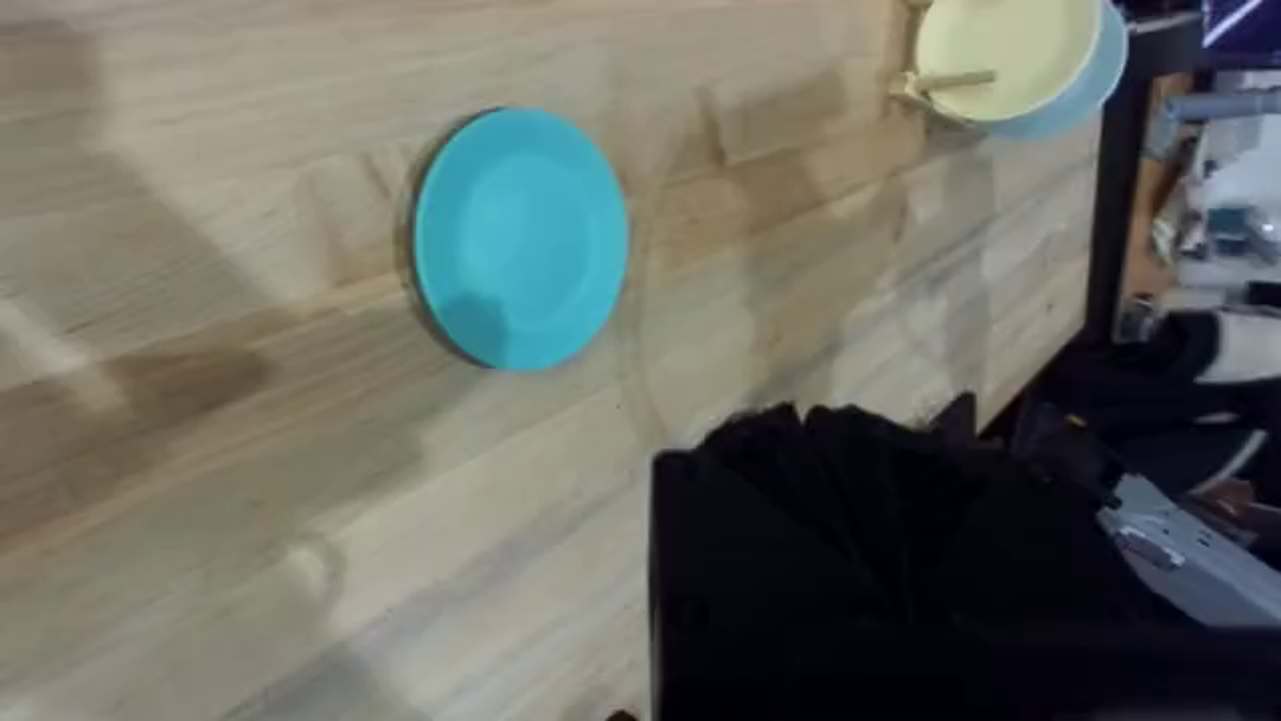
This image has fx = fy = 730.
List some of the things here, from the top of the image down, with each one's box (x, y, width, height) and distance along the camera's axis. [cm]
pale yellow plate: [915, 0, 190, 122]; 49.3 cm
light blue plate: [983, 0, 146, 140]; 53.1 cm
light blue plate: [414, 108, 214, 263]; 32.4 cm

